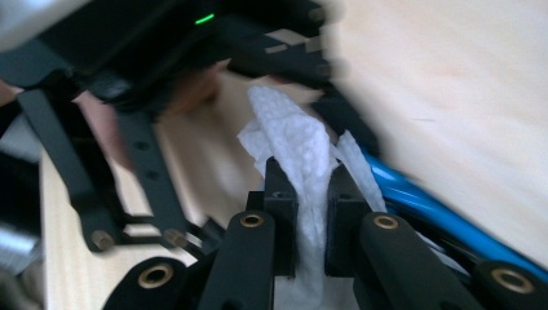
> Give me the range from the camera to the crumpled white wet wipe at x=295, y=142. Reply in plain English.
In this image, the depth of the crumpled white wet wipe at x=295, y=142 is roughly 4.5 inches.
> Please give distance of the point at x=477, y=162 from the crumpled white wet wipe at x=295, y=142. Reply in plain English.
The Euclidean distance from the point at x=477, y=162 to the crumpled white wet wipe at x=295, y=142 measures 3.2 inches.
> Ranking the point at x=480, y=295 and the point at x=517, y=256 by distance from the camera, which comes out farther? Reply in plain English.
For the point at x=480, y=295 versus the point at x=517, y=256, the deeper object is the point at x=517, y=256.
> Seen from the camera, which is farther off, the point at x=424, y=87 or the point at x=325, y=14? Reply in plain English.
When the point at x=424, y=87 and the point at x=325, y=14 are compared by camera distance, the farther is the point at x=424, y=87.
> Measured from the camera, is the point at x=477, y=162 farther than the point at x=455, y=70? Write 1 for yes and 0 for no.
0
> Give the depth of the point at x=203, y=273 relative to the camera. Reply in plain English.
The camera sees the point at x=203, y=273 at a depth of 2.9 inches.
